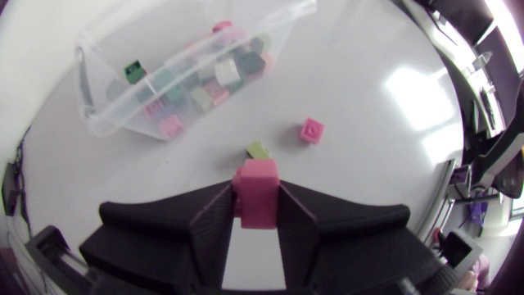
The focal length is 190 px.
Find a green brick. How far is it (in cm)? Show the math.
Position in the image: (258, 151)
Edge pixels: (246, 150), (267, 150)
Size in the image = 267 - 246 = 21 px
Physical size ≈ 2.9 cm
Depth = focal length * physical size / size in the image = 190 * 2.9 / 21 = 26.2 cm
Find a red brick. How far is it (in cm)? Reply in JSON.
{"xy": [311, 130], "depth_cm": 28.9}
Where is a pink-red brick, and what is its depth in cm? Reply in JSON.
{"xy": [258, 197], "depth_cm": 10.2}
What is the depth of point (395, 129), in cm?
32.2
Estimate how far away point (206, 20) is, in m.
0.306
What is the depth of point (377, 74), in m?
0.360
